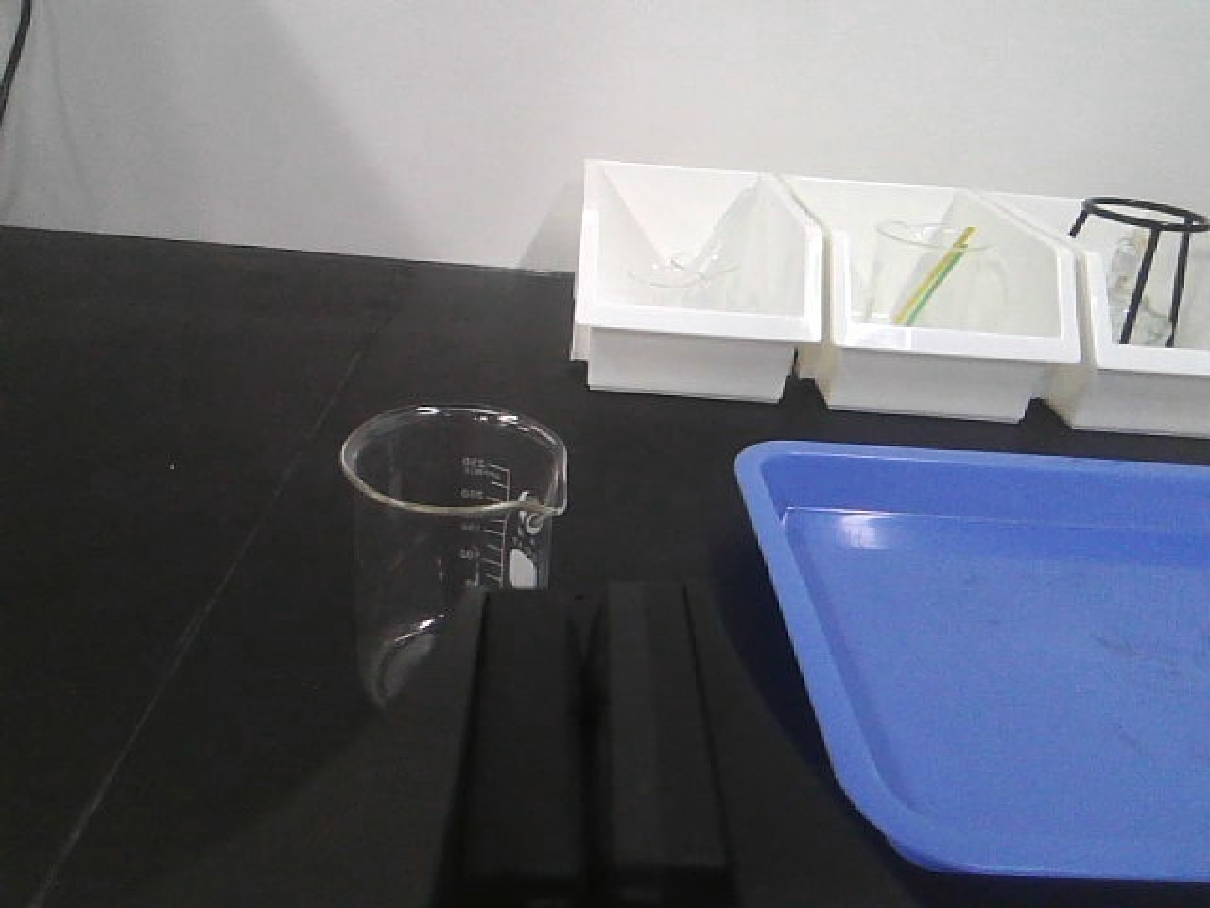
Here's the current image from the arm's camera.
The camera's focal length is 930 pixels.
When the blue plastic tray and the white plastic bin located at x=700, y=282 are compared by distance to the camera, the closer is the blue plastic tray.
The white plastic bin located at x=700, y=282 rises 105 mm from the table.
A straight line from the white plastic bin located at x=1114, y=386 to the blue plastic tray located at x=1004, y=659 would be 284 mm long.
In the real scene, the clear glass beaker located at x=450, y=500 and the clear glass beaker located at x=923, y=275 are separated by 418 mm, point to point.
